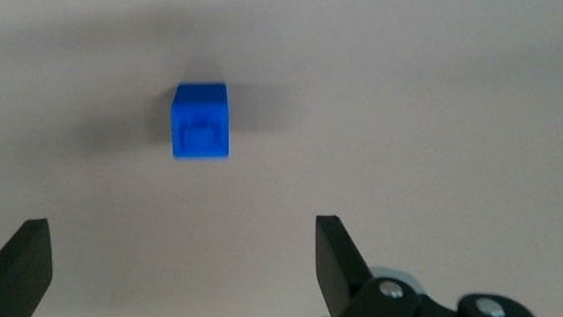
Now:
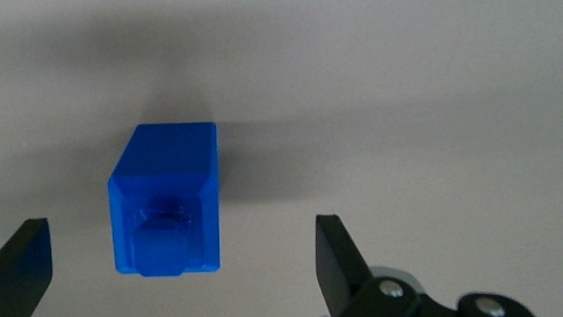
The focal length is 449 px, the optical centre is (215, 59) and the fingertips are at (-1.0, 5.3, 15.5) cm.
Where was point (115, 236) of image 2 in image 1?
[173, 135]
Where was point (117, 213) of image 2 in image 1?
[176, 122]
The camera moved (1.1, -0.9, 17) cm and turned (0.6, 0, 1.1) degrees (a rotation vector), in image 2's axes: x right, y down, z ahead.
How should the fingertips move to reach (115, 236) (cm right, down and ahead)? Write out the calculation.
In image 1: (173, 135)
Lens distortion: small
Without the rotation = (173, 135) rotated by (-0.6, 0, -1.1) degrees = (174, 141)
Disparity in y = 141 - 236 = -95 px
Pixels from centre = 141 - 59 = 82 px
Depth = (focal length * move down - pixels from centre * move ahead) / disparity = (449 * (-0.9) - 82 * 17) / (-95) = (-404.1 - 1394) / (-95) = -1798.1 / (-95) = 18.9 cm
Right of the camera = (x - centre x) * depth / focal length = (115 - 215) * 18.9 / 449 = -4.2 cm
Down from the camera = (y - centre y) * depth / focal length = (236 - 59) * 18.9 / 449 = 7.5 cm
From the fingertips = (right, down, depth) - fingertips = (-4.2, 7.5, 18.9) - (-1.0, 5.3, 15.5) = (-3.2, 2.2, 3.4) cm
Between the fingers? no
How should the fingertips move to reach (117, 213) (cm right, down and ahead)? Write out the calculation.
In image 1: (176, 122)
Lens distortion: small
Without the rotation = (176, 122) rotated by (-0.6, 0, -1.1) degrees = (177, 128)
Disparity in y = 128 - 213 = -85 px
Pixels from centre = 128 - 59 = 69 px
Depth = (focal length * move down - pixels from centre * move ahead) / disparity = (449 * (-0.9) - 69 * 17) / (-85) = (-404.1 - 1173) / (-85) = -1577.1 / (-85) = 18.6 cm
Right of the camera = (x - centre x) * depth / focal length = (117 - 215) * 18.6 / 449 = -4.1 cm
Down from the camera = (y - centre y) * depth / focal length = (213 - 59) * 18.6 / 449 = 6.4 cm
From the fingertips = (right, down, depth) - fingertips = (-4.1, 6.4, 18.6) - (-1.0, 5.3, 15.5) = (-3.1, 1.1, 3.1) cm
Between the fingers? no
